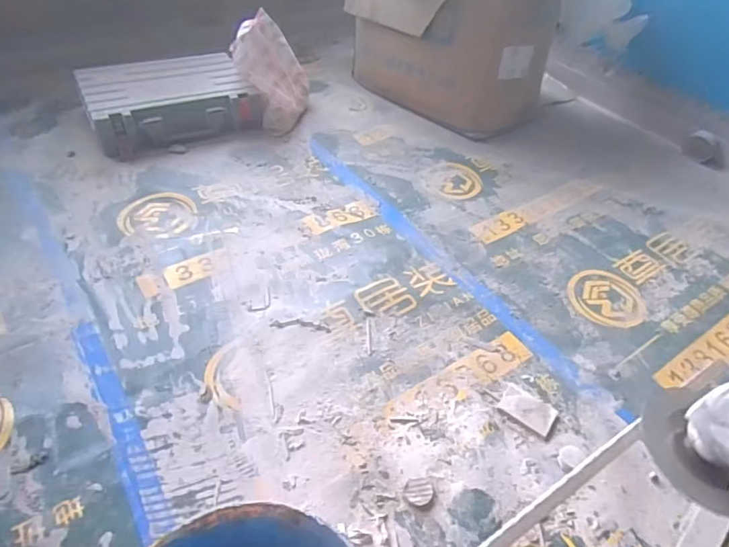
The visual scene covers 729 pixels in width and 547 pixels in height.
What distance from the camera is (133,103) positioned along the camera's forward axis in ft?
4.146

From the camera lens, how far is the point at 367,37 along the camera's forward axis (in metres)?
1.551

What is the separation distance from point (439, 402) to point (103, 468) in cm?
52.0

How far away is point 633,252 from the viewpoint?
1.162 m

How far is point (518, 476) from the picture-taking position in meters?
0.766

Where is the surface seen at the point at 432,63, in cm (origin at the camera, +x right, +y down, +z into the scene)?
(18.8, -58.2, 139.3)

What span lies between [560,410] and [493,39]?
95.1 cm

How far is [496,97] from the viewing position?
4.570 ft

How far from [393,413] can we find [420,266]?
360mm

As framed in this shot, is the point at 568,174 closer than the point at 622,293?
No

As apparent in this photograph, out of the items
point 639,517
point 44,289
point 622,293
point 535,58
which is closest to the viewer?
point 639,517

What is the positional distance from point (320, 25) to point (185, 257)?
1.131 m

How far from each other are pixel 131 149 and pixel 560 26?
47.73 inches

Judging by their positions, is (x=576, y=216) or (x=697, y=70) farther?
(x=697, y=70)

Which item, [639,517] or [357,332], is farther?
[357,332]

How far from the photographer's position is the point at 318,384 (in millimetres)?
853

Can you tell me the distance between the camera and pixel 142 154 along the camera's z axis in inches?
50.31

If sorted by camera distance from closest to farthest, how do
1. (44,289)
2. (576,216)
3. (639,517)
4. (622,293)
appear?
1. (639,517)
2. (44,289)
3. (622,293)
4. (576,216)

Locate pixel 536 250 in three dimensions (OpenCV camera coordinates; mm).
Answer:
(392, -51, 1143)

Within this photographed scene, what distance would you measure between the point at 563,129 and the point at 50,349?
1.479 metres

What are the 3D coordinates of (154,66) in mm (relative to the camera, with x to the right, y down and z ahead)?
(-619, -610, 1479)

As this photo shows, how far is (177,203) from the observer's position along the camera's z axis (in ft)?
3.791

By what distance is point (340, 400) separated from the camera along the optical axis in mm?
835
